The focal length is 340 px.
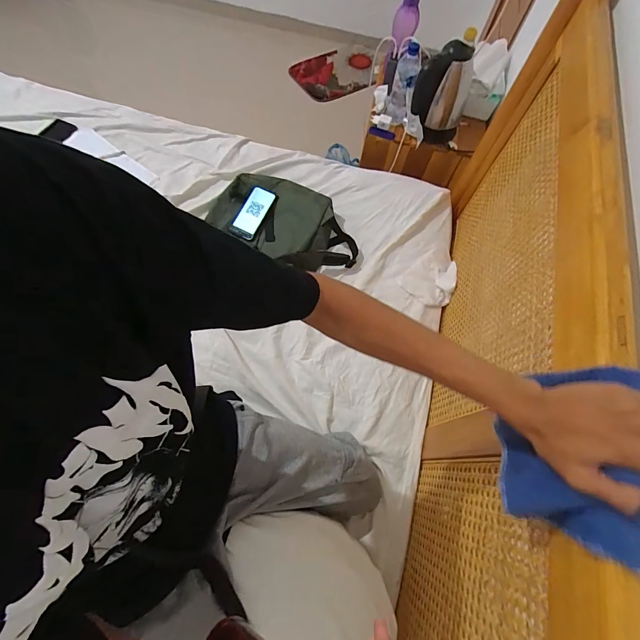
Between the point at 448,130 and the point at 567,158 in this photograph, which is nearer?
the point at 567,158

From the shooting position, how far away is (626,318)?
1.123 feet

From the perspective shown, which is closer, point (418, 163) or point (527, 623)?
point (527, 623)

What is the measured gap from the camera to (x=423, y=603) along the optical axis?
0.554 metres

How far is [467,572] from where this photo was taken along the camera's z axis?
45.8 cm

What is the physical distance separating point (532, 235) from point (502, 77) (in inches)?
32.66

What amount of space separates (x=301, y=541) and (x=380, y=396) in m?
0.337

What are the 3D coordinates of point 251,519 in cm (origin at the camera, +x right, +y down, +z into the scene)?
(-11.9, 34.7, 58.9)

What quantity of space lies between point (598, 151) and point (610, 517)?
43.4 centimetres

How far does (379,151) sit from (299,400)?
885mm

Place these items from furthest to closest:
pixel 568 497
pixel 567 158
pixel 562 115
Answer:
pixel 562 115, pixel 567 158, pixel 568 497

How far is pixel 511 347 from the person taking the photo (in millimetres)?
514

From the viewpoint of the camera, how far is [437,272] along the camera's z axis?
3.103 feet

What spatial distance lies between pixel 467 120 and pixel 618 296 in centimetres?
102.7

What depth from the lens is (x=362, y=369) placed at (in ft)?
2.739

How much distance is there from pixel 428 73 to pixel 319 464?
1.060 metres

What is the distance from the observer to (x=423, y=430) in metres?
0.788

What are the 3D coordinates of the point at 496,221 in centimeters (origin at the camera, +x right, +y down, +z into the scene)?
(39.0, -21.8, 74.6)

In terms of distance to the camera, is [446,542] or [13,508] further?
[446,542]

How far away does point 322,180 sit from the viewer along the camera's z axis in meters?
1.066

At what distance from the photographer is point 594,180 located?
1.401 feet

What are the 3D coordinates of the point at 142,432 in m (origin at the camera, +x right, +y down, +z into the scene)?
(-0.170, 0.107, 0.322)

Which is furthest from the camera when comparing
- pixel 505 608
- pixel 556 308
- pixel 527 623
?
pixel 556 308
